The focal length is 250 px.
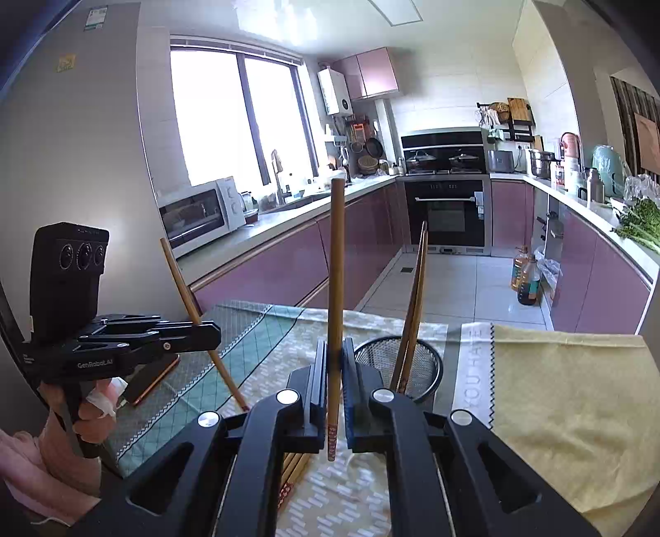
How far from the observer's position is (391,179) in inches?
82.73

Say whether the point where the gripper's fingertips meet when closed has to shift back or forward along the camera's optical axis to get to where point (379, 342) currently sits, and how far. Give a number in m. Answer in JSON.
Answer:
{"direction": "forward", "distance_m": 0.115}

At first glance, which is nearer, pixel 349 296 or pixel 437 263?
pixel 349 296

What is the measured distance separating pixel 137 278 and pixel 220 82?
5.472ft

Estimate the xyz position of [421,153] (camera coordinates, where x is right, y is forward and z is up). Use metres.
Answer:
(0.901, 2.186, 1.326)

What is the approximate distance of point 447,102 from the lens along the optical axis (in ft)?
6.35

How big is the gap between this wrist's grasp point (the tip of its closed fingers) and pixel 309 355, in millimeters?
265

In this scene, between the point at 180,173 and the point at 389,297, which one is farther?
the point at 389,297

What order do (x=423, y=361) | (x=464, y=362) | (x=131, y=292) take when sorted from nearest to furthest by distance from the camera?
(x=423, y=361) → (x=464, y=362) → (x=131, y=292)

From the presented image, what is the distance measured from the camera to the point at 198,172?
128.2 centimetres

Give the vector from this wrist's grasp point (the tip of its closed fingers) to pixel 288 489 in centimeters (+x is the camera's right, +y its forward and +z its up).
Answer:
(-4.5, 6.3, -16.8)

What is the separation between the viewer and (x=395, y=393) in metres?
0.08

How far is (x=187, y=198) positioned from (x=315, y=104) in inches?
72.95

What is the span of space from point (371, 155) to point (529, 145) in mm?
1789

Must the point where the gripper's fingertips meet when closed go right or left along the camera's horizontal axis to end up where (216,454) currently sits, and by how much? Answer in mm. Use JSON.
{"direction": "left", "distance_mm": 34}

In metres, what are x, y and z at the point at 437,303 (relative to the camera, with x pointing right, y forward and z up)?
(0.733, 1.650, -0.119)

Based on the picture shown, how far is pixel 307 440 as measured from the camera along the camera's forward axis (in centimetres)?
6.6

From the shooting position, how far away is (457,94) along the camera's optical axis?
183.4 cm

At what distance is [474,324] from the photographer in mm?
343

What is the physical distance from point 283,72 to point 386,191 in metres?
1.57

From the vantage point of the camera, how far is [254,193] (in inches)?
60.80

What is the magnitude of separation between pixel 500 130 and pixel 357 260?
2064mm

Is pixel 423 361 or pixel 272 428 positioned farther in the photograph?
pixel 423 361

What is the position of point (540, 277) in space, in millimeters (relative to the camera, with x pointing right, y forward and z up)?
(1381, 1263, 58)

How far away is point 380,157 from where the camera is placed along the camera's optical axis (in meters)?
2.58

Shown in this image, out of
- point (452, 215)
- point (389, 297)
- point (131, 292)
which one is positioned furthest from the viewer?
point (452, 215)

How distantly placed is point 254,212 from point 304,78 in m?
1.79
